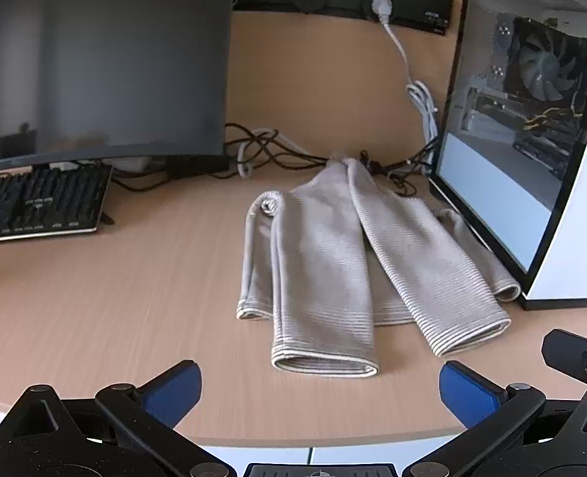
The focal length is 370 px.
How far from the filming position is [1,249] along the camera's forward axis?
41.7 centimetres

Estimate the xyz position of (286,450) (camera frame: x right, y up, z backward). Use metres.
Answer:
(-0.008, -0.154, -0.243)

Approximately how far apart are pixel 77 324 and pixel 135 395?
29.1 centimetres

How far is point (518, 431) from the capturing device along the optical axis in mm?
66

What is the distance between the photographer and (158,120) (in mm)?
465

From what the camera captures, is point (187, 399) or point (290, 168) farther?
point (290, 168)

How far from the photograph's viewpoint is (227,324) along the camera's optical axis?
34.2cm

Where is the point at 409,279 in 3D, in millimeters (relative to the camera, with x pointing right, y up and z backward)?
(128, -44, -395)

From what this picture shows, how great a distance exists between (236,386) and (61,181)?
1.394ft

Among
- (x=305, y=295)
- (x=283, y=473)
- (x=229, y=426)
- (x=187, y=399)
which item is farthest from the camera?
(x=305, y=295)

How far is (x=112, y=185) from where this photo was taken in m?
0.593

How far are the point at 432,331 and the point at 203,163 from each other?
47.8 cm

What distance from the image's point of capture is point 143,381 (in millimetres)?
278

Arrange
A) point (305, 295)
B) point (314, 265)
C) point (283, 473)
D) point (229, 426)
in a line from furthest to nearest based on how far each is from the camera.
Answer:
point (314, 265), point (305, 295), point (229, 426), point (283, 473)

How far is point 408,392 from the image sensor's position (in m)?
0.286

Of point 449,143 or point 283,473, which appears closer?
point 283,473

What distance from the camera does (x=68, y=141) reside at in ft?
1.528

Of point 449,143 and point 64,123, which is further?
point 449,143

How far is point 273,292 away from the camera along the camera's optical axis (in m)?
0.374

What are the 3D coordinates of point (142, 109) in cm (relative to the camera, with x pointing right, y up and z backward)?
(-20.5, 17.8, -45.7)

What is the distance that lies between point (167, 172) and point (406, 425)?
56.0 centimetres

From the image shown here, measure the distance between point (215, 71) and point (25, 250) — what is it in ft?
1.145

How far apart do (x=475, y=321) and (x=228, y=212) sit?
1.179 feet
